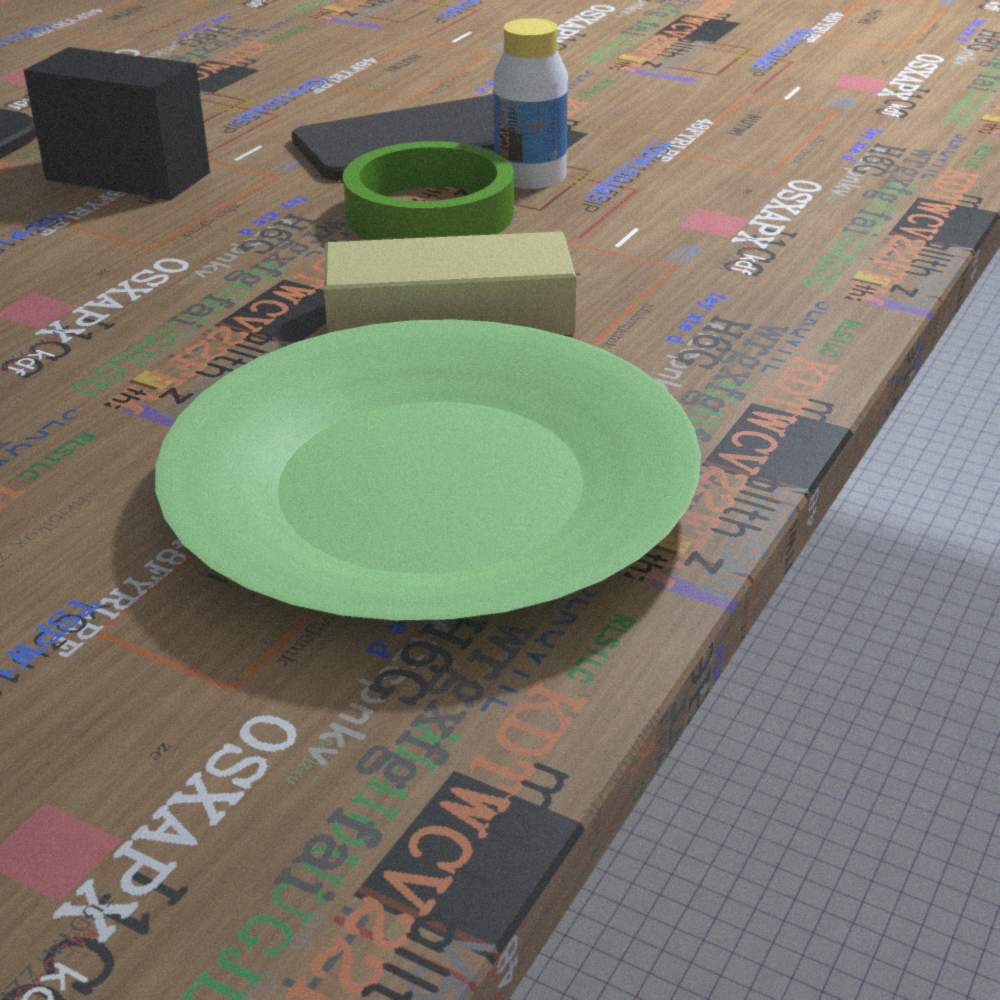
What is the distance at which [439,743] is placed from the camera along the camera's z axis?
0.471m

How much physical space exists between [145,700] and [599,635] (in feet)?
0.518

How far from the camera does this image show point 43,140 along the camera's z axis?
842mm

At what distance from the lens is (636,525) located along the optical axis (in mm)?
542

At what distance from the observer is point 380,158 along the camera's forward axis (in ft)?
2.691

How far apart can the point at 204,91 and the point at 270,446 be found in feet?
1.527

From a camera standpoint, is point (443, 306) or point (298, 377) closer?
point (298, 377)

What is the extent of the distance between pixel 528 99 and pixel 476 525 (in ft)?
1.118

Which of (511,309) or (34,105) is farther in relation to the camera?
(34,105)

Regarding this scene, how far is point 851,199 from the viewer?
823mm

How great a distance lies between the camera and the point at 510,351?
0.652 metres

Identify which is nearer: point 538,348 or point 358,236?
point 538,348

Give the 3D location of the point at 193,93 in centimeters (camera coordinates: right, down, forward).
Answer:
(-17.5, -23.2, 83.0)

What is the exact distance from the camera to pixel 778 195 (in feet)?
2.718

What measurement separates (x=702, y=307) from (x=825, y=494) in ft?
0.481

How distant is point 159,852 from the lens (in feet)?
1.426

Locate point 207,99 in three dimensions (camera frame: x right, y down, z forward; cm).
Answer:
(-19.5, -26.7, 96.7)

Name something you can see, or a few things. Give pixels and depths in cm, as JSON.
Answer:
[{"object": "block", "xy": [452, 281], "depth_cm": 67.2}, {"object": "plate", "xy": [427, 469], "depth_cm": 59.5}]
